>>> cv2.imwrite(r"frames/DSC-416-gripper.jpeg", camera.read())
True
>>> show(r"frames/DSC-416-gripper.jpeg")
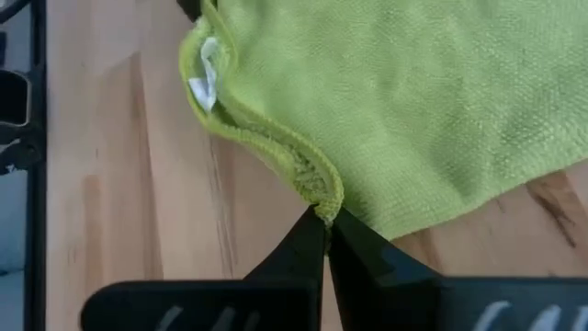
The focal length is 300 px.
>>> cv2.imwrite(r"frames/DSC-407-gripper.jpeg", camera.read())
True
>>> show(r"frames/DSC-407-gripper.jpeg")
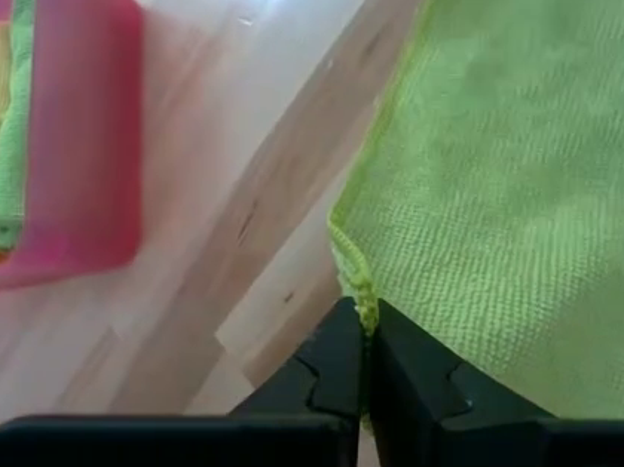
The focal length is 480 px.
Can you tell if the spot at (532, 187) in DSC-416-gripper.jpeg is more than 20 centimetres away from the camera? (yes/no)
No
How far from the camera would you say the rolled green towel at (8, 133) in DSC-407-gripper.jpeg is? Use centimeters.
Close to 24.6 centimetres.
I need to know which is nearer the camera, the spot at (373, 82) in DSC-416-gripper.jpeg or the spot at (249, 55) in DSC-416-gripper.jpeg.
The spot at (373, 82) in DSC-416-gripper.jpeg is in front.
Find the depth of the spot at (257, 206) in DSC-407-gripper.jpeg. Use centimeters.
It's 22.8 centimetres away.
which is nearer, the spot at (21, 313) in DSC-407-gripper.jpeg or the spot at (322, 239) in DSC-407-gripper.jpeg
That would be the spot at (322, 239) in DSC-407-gripper.jpeg.
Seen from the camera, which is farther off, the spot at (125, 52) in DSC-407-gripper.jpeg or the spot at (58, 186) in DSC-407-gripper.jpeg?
The more distant is the spot at (125, 52) in DSC-407-gripper.jpeg.
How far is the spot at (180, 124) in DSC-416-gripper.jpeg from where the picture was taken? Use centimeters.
Roughly 16.9 centimetres.
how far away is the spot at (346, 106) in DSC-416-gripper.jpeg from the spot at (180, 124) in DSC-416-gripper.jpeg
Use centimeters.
Approximately 9.6 centimetres.
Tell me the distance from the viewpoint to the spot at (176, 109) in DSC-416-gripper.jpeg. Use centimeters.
Somewhere near 17.2 centimetres.
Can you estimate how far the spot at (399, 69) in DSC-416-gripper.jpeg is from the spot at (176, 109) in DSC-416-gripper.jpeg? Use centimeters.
I get 12.2 centimetres.
